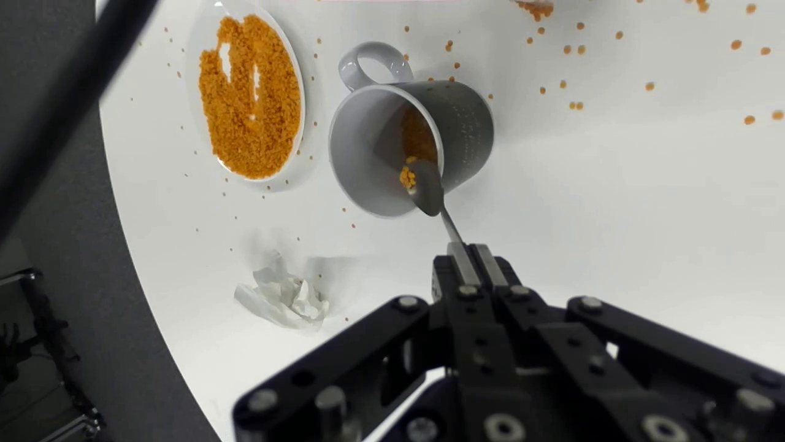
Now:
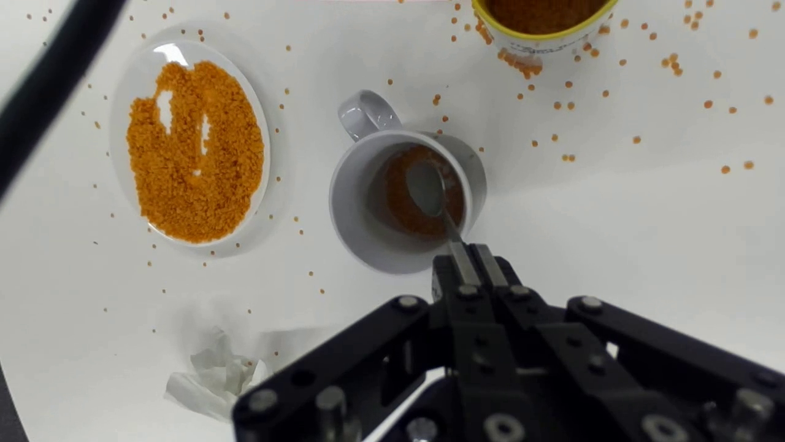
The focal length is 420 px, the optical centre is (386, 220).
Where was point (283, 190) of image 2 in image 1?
[320, 134]
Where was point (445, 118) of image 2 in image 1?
[457, 64]
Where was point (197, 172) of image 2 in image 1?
[252, 116]
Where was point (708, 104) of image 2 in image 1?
[735, 45]
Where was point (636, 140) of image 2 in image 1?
[650, 86]
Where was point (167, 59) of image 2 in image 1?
[223, 13]
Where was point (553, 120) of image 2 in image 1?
[562, 65]
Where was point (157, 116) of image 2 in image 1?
[220, 66]
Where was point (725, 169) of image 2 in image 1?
[749, 120]
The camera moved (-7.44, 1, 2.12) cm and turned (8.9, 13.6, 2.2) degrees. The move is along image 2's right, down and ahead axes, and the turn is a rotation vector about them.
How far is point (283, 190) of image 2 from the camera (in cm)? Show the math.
Match in image 1: (320, 134)
Lens distortion: small
With the camera's turn undone = (320, 134) rotated by (-8.9, -13.6, -2.2) degrees = (212, 202)
Shift in x = 212 - 283 = -71 px
Pixels from centre = 212 - 386 = -174 px
Depth = (focal length * move right - pixels from centre * move ahead) / shift = (420 * (-7.44) - (-174) * 2.12) / (-71) = (-3124.8 - (-368.88)) / (-71) = -2755.92 / (-71) = 38.8 cm
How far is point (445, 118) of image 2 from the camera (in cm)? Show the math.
Match in image 1: (457, 64)
Lens distortion: small
With the camera's turn undone = (457, 64) rotated by (-8.9, -13.6, -2.2) degrees = (351, 136)
Shift in x = 351 - 445 = -94 px
Pixels from centre = 351 - 386 = -35 px
Depth = (focal length * move right - pixels from centre * move ahead) / shift = (420 * (-7.44) - (-35) * 2.12) / (-94) = (-3124.8 - (-74.2)) / (-94) = -3050.6 / (-94) = 32.5 cm
